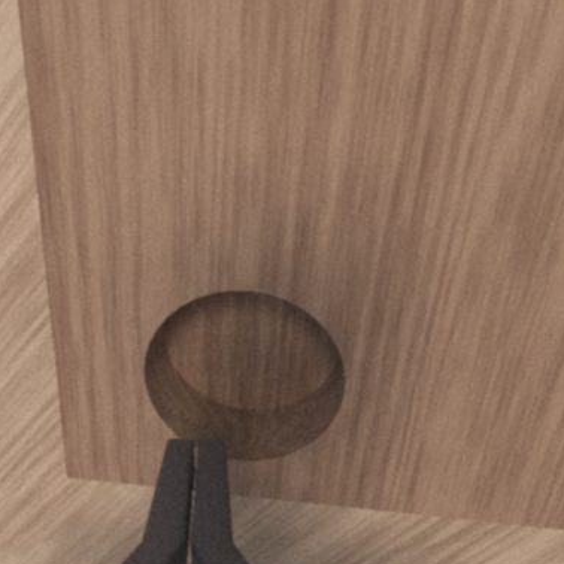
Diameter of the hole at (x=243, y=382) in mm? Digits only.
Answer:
47
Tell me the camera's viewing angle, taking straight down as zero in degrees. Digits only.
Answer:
24
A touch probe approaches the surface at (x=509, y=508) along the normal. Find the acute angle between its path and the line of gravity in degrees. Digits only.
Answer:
0
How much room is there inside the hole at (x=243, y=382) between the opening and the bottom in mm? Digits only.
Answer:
22
